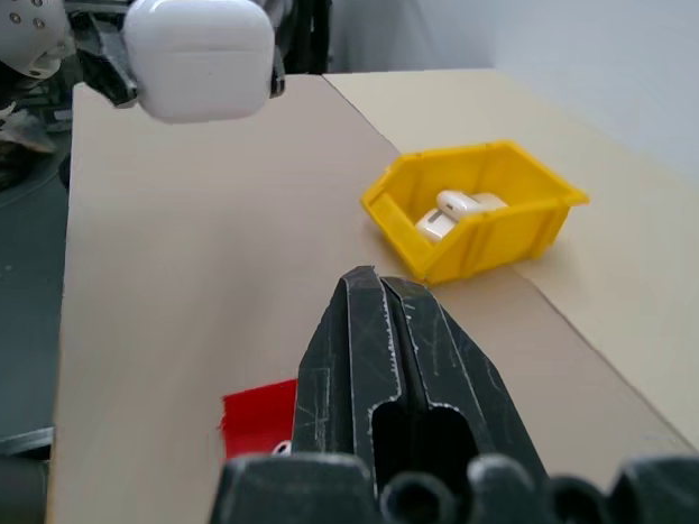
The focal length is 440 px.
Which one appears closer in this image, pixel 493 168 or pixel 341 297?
pixel 341 297

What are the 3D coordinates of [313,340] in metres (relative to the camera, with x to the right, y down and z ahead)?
(-0.006, 0.012, 0.069)

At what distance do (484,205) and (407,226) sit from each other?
9.3cm

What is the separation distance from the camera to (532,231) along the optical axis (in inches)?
15.83

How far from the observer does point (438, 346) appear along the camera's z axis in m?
0.066

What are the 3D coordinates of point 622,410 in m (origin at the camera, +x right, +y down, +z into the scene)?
(0.191, 0.104, 0.311)

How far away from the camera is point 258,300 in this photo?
0.356m

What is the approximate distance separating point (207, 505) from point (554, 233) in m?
0.363

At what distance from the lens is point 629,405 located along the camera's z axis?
314 mm

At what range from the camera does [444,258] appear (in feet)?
1.206

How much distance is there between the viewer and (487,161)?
1.551 feet

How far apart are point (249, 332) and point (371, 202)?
0.174 metres

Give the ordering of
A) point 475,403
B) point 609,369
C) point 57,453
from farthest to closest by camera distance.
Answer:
point 609,369, point 57,453, point 475,403

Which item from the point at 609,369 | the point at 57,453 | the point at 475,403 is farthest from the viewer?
the point at 609,369

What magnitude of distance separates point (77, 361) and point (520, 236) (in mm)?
363

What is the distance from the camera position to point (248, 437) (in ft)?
0.879

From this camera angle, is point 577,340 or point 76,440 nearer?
point 76,440

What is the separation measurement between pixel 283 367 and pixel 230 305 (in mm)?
74

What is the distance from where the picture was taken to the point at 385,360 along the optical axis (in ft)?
0.205

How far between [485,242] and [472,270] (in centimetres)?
3.1

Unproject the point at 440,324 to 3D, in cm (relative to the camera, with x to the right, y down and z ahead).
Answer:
(1.4, 1.0, 7.0)

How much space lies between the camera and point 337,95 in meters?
0.724

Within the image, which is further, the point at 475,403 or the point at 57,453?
the point at 57,453
